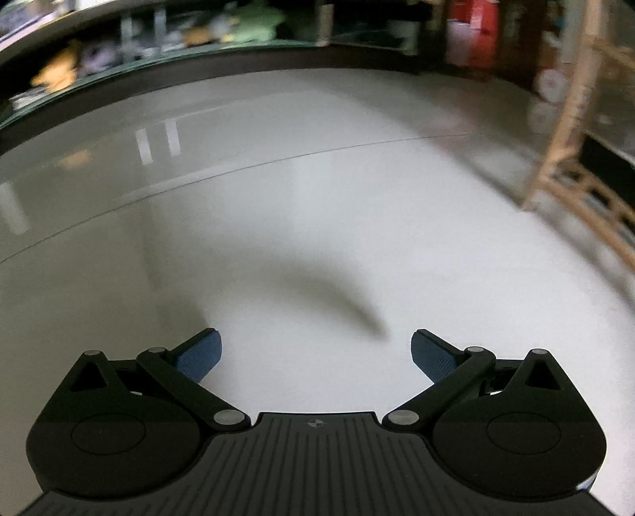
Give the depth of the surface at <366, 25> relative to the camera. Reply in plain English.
About 87.0 cm from the camera.
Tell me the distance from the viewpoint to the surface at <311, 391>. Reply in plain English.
Around 15.7 cm.
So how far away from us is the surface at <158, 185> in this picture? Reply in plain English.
Looks like 29.8 cm.
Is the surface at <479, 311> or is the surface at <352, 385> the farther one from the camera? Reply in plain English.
The surface at <479, 311>, it's more distant.
